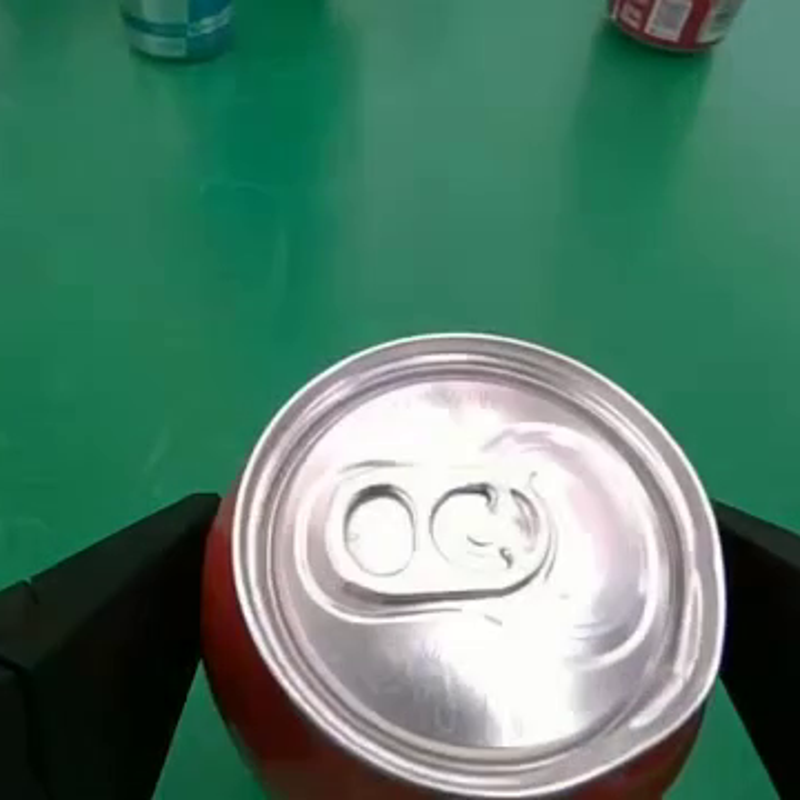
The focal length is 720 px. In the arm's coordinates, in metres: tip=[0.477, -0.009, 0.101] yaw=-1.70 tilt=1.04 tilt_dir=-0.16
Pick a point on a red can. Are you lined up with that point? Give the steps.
Red can: pixel (463, 565)
Going straight down, the gripper lands at: (459, 528)
Offset right in the image ~ -0.004 m
Offset up in the image ~ -0.019 m
Image right, in the arm's axes = (cos(yaw), sin(yaw)) = (cos(-1.70), sin(-1.70)) = (-0.129, -0.992)
Image up, in the arm's axes = (-sin(yaw), cos(yaw)) = (0.992, -0.129)
Move = offset right * image right + offset up * image up = -0.004 * (-0.129, -0.992) + (-0.019) * (0.992, -0.129) = (-0.018, 0.006) m
New position = tip + move = (0.477, -0.009) + (-0.018, 0.006) = (0.459, -0.003) m
Distance to move = sqrt((-0.018)**2 + 0.006**2) = 0.019 m
Lined up (within 0.02 m)? 0.019 < 0.02, so yes
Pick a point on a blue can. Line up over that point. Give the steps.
Blue can: pixel (178, 41)
Going straight down, the gripper lands at: (459, 528)
Offset right in the image ~ -0.106 m
Offset up in the image ~ 0.286 m
Image right, in the arm's axes = (cos(yaw), sin(yaw)) = (cos(-1.70), sin(-1.70)) = (-0.129, -0.992)
Image up, in the arm's axes = (-sin(yaw), cos(yaw)) = (0.992, -0.129)
Move = offset right * image right + offset up * image up = -0.106 * (-0.129, -0.992) + 0.286 * (0.992, -0.129) = (0.297, 0.068) m
New position = tip + move = (0.477, -0.009) + (0.297, 0.068) = (0.774, 0.059) m
Distance to move = sqrt(0.297**2 + 0.068**2) = 0.305 m
Lined up to begin with (within 0.02 m)? 0.305 >= 0.02, so no
